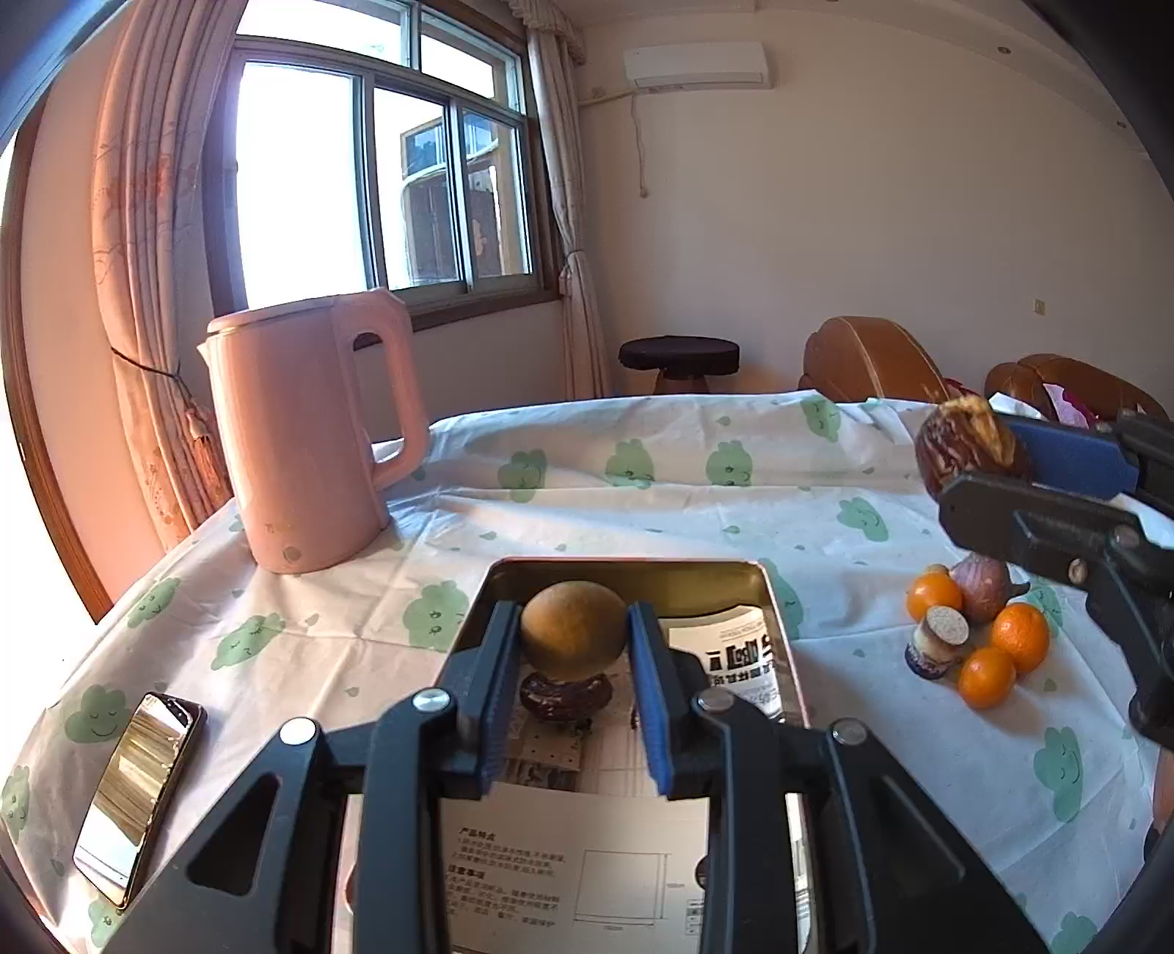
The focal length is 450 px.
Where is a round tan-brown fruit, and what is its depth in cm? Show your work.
Position in the image: (572, 627)
Edges: (521, 631), (626, 631)
Apparent size = 626 - 521 = 105 px
Physical size ~ 2.6 cm
Depth = focal length * physical size / apparent size = 450 * 2.6 / 105 = 11.1 cm
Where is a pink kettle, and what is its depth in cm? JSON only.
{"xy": [307, 478], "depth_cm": 30.7}
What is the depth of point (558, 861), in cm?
13.4
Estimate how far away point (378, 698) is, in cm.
21.1
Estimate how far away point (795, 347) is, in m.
2.177
